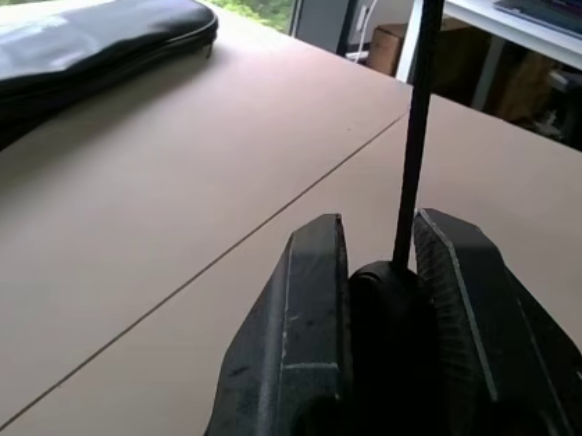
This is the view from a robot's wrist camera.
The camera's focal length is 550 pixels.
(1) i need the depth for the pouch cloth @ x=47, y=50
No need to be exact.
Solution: 37 cm.
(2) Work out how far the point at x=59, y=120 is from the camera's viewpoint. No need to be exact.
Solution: 39 cm.
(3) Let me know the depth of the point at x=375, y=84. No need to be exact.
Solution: 58 cm.
